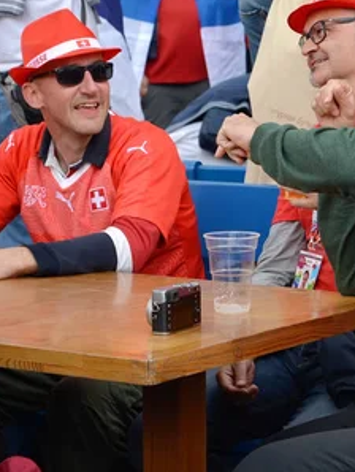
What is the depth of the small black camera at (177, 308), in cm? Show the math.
Opposite edges: (146, 310), (201, 310)
Actual size ≈ 11.5 cm
Size in the image = 201 − 146 = 55 px
Focal length ≈ 1550 px
Depth = focal length × actual size ÷ size in the image = 1550 × 11.5 ÷ 55 = 324.1 cm
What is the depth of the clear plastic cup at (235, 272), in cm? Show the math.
Opposite edges: (231, 231), (231, 314)
Actual size ≈ 19.0 cm
Size in the image = 314 − 231 = 83 px
Depth = focal length × actual size ÷ size in the image = 1550 × 19.0 ÷ 83 = 354.8 cm
